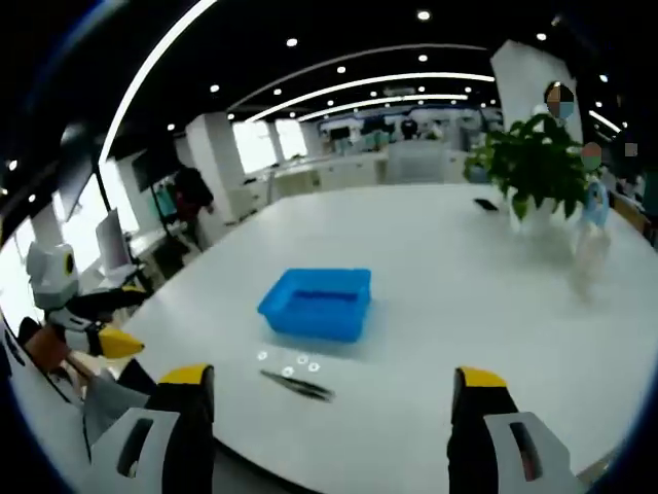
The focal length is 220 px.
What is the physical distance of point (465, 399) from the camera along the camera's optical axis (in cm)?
6.4

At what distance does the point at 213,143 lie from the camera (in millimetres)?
2953

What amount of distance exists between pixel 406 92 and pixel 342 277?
4860mm

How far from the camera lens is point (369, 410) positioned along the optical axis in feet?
0.707

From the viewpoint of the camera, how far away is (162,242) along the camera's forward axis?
1.653 meters

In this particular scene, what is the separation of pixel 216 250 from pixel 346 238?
0.533 m

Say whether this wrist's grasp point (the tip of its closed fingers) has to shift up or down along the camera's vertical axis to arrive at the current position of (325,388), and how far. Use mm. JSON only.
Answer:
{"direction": "down", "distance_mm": 105}

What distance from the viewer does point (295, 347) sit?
1.063ft

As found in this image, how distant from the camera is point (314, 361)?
295 mm

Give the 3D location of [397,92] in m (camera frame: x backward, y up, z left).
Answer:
(-3.409, 3.562, -1.364)

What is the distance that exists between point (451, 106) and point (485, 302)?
18.051 feet

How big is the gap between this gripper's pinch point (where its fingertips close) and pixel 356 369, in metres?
0.171

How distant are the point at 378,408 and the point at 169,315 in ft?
1.857

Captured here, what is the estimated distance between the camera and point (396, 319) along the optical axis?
33.3 cm

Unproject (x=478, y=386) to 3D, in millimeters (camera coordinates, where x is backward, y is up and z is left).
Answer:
(-69, -56, -65)

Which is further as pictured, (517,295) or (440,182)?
(440,182)

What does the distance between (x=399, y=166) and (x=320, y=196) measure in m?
0.780

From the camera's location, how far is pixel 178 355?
33.6cm

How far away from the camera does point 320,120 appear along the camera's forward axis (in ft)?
16.956

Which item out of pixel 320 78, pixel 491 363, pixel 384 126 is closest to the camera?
pixel 491 363

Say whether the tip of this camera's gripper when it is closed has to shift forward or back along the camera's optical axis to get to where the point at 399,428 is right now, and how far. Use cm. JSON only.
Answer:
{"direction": "forward", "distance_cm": 6.0}

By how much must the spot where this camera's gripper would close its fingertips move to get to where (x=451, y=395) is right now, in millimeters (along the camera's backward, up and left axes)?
(-74, -101, -142)

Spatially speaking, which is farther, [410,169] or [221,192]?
[221,192]

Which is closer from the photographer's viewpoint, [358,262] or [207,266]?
[358,262]

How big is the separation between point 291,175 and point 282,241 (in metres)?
2.787

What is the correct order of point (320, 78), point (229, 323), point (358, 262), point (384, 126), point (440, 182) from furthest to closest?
1. point (384, 126)
2. point (320, 78)
3. point (440, 182)
4. point (358, 262)
5. point (229, 323)

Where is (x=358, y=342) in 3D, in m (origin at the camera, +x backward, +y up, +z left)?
(-0.310, -0.120, -0.039)
